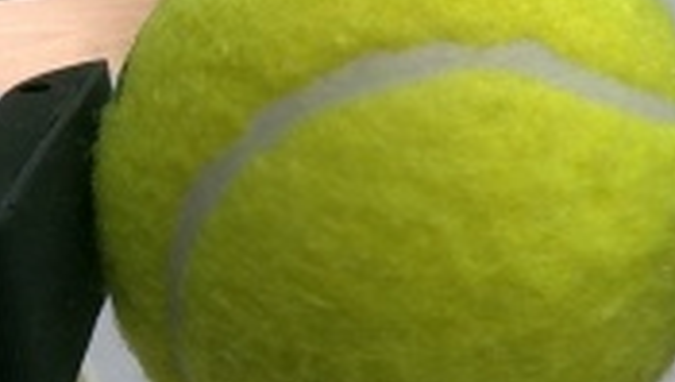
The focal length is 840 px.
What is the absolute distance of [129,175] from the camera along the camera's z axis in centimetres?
8.9

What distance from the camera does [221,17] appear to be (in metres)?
0.083

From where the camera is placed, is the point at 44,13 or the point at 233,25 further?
the point at 44,13

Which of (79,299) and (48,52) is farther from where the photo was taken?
(48,52)

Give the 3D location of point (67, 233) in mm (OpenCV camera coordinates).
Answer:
(-30, 5, 92)

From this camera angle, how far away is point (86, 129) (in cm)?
9.9

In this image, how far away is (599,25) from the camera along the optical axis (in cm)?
8.3

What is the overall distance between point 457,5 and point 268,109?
2.0 centimetres

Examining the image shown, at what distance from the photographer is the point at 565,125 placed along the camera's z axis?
7.7 cm

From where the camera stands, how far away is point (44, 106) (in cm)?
9.6

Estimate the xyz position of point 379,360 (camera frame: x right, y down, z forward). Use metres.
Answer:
(0.004, 0.016, 0.077)

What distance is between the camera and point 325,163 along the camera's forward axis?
7.6cm

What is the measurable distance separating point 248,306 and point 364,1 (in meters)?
0.031

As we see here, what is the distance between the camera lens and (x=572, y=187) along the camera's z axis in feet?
0.251
